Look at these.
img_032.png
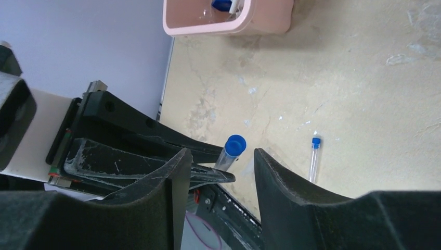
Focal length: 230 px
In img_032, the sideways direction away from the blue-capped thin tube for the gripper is left.
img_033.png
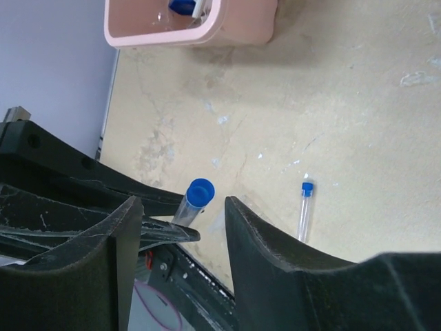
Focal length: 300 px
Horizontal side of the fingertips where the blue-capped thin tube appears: right
